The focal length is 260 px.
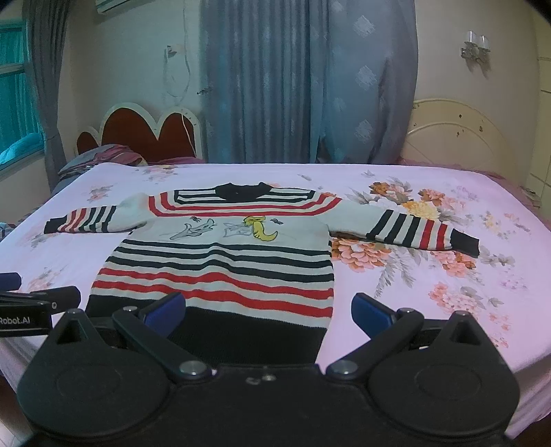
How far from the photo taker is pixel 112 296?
14.27 inches

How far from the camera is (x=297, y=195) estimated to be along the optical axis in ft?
2.263

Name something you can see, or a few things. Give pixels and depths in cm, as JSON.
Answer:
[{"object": "blue curtains", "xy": [303, 83], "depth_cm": 161.8}]

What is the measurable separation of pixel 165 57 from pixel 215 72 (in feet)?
1.684

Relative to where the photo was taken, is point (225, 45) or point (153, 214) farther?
point (225, 45)

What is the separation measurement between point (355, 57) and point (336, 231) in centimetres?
155.3

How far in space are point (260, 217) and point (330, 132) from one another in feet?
4.646

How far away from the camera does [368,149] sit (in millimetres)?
1734

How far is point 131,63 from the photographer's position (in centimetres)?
161.8

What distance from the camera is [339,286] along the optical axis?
39.3 cm

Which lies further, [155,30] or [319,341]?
[155,30]

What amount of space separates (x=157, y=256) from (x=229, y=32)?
5.945 feet

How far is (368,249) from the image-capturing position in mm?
479

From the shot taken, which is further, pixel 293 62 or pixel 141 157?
pixel 141 157

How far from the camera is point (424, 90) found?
1523 mm

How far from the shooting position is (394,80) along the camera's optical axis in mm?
1428

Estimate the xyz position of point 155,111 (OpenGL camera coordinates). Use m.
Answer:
(-0.980, 1.044, -1.842)

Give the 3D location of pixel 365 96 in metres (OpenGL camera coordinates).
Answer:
(0.671, 0.979, -1.531)
